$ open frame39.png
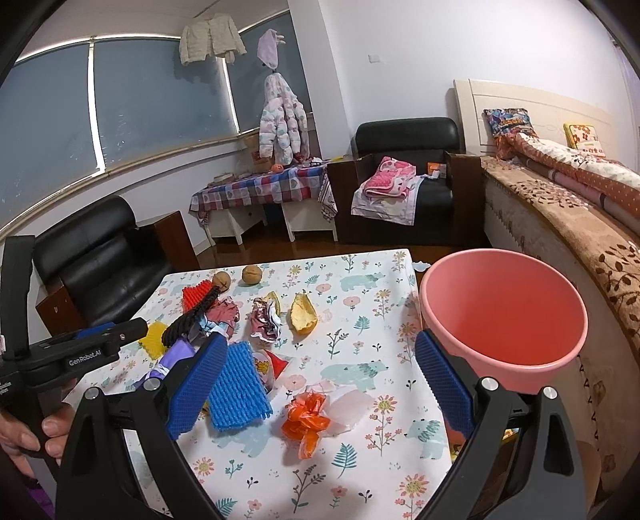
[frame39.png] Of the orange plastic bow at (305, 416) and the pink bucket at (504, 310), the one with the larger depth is the pink bucket.
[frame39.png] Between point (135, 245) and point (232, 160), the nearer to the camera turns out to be point (135, 245).
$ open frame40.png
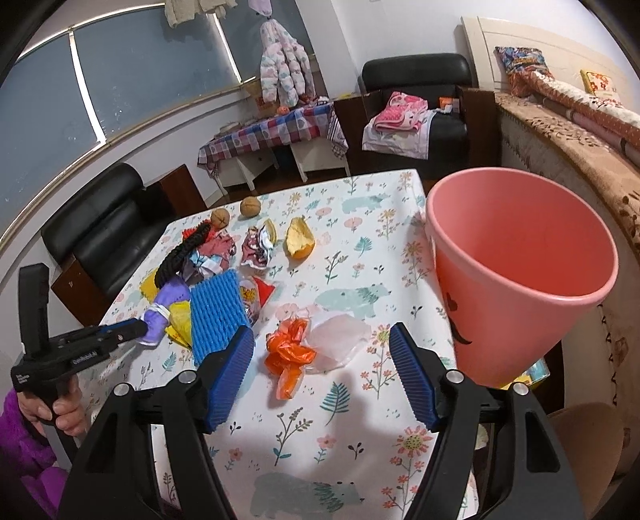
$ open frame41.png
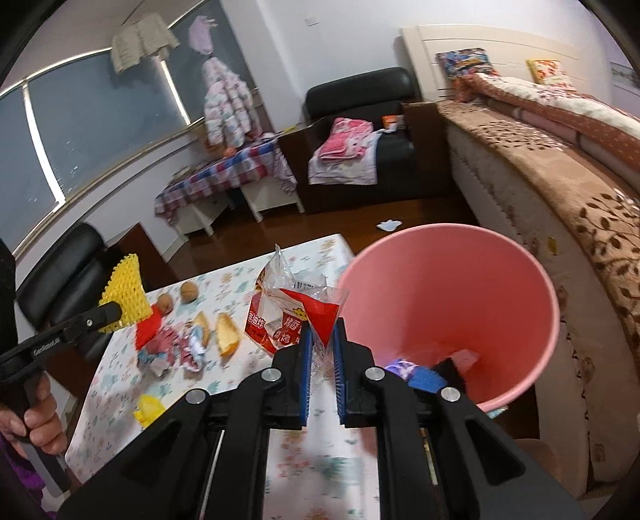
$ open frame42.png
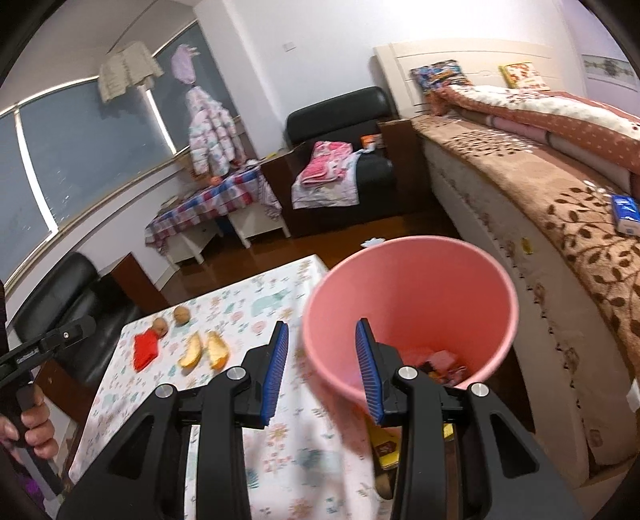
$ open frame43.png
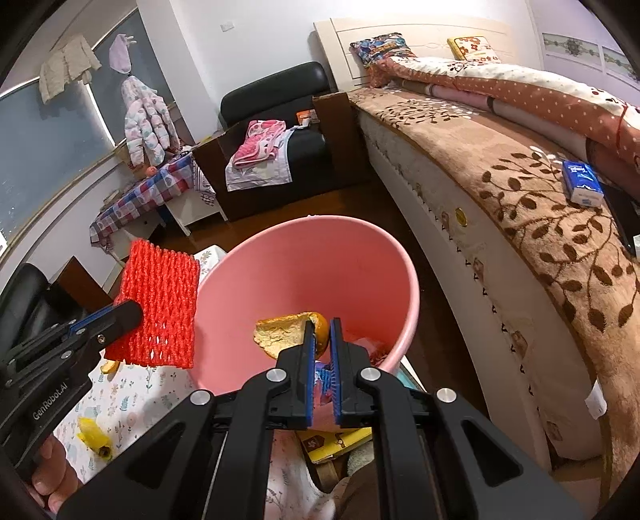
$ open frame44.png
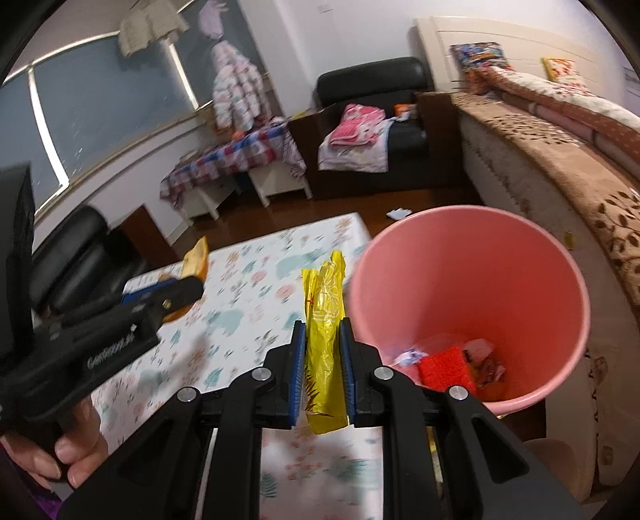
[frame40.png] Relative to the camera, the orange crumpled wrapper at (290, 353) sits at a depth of 14 centimetres.
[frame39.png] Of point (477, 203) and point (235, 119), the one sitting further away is point (235, 119).
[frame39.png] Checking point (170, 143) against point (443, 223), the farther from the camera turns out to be point (170, 143).
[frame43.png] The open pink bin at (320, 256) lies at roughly 30 centimetres from the camera.
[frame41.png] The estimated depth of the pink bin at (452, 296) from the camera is 30 centimetres.
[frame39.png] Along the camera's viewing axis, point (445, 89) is 139 centimetres out.
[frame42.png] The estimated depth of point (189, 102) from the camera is 136 centimetres.
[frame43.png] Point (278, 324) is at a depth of 14 centimetres.
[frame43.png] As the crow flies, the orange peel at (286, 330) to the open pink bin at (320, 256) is 17 centimetres.
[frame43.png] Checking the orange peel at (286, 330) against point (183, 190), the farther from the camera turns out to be point (183, 190).
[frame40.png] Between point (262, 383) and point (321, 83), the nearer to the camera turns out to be point (262, 383).
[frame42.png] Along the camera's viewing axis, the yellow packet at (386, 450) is 29 centimetres out.
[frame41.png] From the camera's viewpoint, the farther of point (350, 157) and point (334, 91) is point (334, 91).
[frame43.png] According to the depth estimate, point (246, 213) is 145 centimetres from the camera.
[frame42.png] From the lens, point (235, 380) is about 7 centimetres away.
